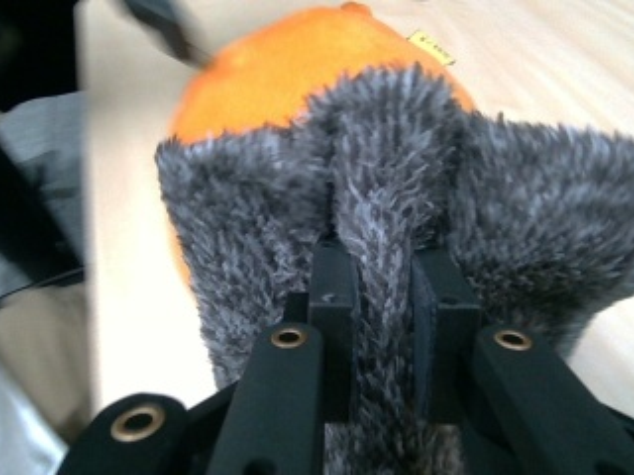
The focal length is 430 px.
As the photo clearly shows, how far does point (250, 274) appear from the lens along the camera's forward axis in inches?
3.51

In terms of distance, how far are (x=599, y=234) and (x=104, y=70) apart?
371 mm

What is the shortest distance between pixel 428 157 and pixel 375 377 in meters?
0.042

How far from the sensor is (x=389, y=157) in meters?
0.078

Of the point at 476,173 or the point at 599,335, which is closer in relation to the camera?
the point at 476,173

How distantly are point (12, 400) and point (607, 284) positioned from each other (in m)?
0.326

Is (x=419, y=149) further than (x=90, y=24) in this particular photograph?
No

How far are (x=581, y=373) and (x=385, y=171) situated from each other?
5.53 inches

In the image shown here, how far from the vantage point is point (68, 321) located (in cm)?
31.3

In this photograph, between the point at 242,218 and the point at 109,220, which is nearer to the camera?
the point at 242,218

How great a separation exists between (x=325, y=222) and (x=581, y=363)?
14.0cm

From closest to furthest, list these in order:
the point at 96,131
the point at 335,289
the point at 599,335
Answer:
1. the point at 335,289
2. the point at 599,335
3. the point at 96,131

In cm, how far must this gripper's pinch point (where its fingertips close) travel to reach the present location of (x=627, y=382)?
12.5

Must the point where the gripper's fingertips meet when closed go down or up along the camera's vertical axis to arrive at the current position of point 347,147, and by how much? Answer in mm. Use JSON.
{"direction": "up", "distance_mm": 23}

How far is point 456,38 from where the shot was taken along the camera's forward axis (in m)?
0.291

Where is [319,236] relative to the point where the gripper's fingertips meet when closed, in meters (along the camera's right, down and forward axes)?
(-0.012, -0.007, -0.025)

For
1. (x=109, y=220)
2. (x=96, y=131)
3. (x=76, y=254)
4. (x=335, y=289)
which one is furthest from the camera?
(x=76, y=254)

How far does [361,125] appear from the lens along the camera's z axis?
0.255 ft

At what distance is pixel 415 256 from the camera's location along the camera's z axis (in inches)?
3.19

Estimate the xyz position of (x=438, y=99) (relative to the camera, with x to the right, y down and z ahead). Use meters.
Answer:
(0.022, -0.025, 0.076)

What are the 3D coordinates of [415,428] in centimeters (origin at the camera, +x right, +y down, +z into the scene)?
(1.9, 3.7, 8.1)

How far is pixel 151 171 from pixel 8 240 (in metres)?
0.267

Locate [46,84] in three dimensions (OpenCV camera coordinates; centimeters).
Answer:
(-75.1, -42.8, 121.8)

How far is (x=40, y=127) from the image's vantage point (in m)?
1.502

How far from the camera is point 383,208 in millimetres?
79

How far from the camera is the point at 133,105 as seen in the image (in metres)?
0.312

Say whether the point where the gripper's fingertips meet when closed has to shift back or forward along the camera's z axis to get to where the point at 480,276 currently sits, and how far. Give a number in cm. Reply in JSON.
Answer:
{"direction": "back", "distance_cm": 2.6}
